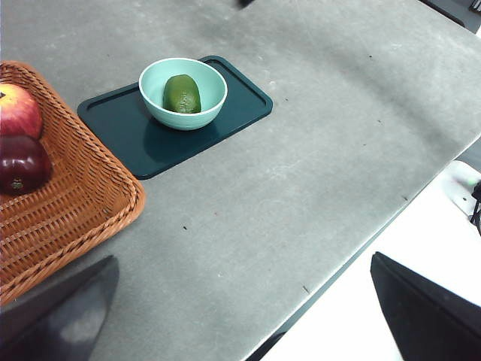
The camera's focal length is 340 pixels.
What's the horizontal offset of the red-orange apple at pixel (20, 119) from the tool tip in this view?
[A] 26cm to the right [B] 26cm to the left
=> [B]
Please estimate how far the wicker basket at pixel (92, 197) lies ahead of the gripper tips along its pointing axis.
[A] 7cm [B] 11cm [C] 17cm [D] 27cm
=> [D]
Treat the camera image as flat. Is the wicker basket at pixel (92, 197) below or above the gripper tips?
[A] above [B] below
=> [A]
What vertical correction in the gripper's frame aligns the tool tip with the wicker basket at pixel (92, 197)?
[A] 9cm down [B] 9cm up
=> [A]
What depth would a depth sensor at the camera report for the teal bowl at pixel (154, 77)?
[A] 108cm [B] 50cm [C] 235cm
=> [B]
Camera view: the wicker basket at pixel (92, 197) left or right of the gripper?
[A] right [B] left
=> [B]
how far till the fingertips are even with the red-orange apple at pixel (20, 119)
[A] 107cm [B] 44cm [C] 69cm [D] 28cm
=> [D]
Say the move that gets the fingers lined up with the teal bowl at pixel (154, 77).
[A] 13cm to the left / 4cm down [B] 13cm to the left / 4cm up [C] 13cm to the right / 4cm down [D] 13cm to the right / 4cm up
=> [B]
